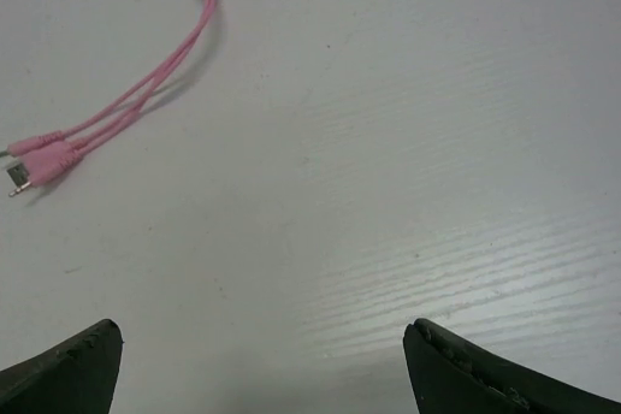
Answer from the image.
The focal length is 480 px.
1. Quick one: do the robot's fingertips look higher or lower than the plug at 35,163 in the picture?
Lower.
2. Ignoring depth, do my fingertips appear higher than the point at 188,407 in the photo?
Yes.
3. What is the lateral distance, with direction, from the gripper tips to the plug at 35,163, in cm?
14.1 centimetres to the left.
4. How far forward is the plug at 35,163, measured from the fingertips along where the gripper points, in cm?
15.6 centimetres.
